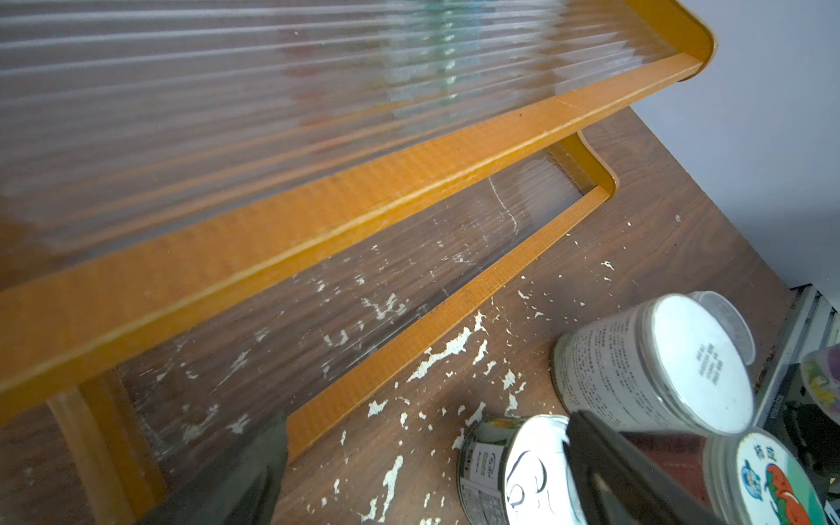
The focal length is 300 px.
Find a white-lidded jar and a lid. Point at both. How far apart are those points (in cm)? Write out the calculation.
White-lidded jar: at (649, 367), depth ≈ 18.9 cm
Lid: at (695, 356), depth ≈ 19.2 cm
Difference across the image ≈ 3.4 cm
Depth difference = 19.2 - 18.9 = 0.3 cm
Total distance = √(difference across the image² + depth difference²) = √(3.4² + 0.3²) = 3.4 cm
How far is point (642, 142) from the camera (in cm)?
50.9
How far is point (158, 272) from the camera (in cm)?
6.2
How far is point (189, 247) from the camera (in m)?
0.067
